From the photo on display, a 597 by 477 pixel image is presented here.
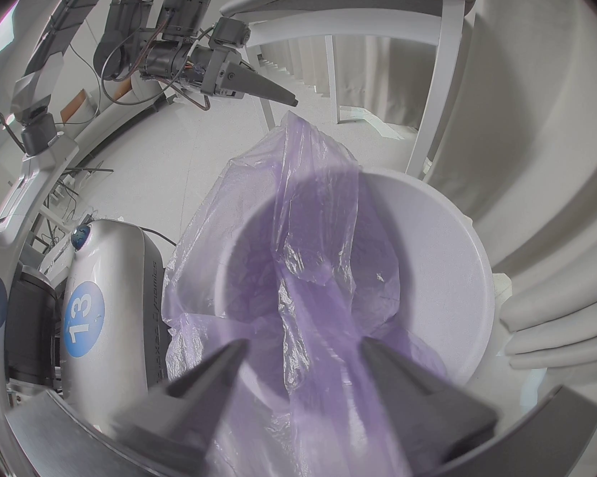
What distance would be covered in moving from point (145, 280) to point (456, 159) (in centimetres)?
56.9

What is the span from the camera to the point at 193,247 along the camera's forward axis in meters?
0.136

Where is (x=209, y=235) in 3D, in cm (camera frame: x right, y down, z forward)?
(-7.4, -0.3, 14.7)

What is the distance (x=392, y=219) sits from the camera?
20.5cm

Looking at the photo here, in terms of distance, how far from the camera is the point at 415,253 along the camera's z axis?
0.198m

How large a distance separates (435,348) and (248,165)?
0.247m

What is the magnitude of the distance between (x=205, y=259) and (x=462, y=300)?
21.8cm

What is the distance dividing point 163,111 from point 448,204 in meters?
2.330

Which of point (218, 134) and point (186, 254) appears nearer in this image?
point (186, 254)

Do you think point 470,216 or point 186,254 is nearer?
point 186,254

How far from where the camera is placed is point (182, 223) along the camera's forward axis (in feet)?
1.756

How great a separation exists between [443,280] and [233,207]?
8.48 inches

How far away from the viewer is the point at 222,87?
139mm

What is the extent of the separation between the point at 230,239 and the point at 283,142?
10.9 cm

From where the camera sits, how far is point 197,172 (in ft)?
2.188

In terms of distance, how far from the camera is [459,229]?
13.2 centimetres

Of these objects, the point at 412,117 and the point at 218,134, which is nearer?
the point at 412,117

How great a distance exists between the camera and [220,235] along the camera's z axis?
5.97 inches

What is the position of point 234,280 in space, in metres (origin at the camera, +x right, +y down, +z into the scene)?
(-0.054, 0.035, 0.149)

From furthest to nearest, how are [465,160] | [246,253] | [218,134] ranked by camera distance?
1. [218,134]
2. [465,160]
3. [246,253]

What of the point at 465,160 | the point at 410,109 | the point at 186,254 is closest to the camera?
the point at 186,254

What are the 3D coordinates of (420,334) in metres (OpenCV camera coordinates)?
(0.132, 0.102, 0.162)

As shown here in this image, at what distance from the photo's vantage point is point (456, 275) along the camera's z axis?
13.6 centimetres
